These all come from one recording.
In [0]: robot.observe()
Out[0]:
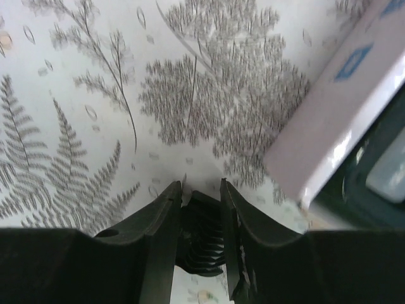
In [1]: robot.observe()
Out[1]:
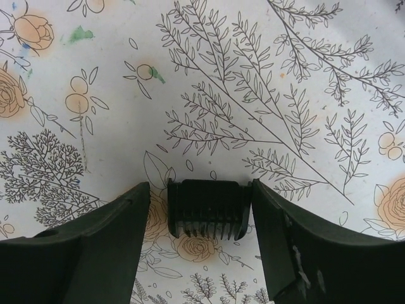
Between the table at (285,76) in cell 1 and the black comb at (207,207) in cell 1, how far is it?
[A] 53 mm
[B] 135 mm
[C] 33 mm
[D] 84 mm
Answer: D
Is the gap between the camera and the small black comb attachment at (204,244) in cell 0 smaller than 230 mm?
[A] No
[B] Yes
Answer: B
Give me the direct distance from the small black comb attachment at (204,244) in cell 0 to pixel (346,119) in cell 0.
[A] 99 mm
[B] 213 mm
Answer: A
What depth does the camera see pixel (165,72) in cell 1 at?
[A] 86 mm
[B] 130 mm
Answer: B
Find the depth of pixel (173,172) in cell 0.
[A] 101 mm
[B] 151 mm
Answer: B
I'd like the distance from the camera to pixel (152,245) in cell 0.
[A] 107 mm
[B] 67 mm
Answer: B
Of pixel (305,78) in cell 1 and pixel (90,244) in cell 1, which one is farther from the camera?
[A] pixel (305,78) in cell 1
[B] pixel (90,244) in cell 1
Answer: A
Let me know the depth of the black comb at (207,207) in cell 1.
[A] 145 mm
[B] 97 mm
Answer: A
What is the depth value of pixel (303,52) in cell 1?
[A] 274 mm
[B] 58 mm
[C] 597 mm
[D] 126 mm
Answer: D
